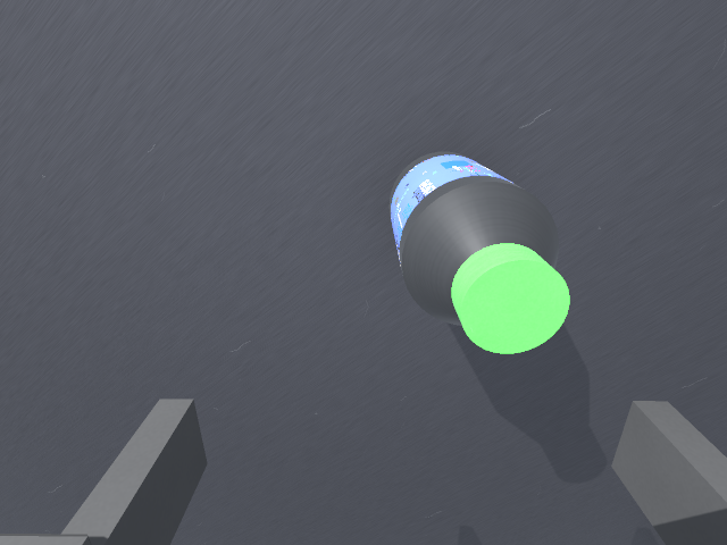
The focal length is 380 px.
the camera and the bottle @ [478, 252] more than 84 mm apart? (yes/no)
yes
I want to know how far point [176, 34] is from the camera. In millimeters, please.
It's 183 mm away.
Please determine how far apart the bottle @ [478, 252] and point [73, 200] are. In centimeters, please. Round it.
About 23 cm, straight-line.
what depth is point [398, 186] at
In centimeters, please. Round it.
That's 20 cm.
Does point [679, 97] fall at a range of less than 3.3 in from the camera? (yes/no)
no
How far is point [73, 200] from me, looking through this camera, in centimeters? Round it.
Close to 22 cm.
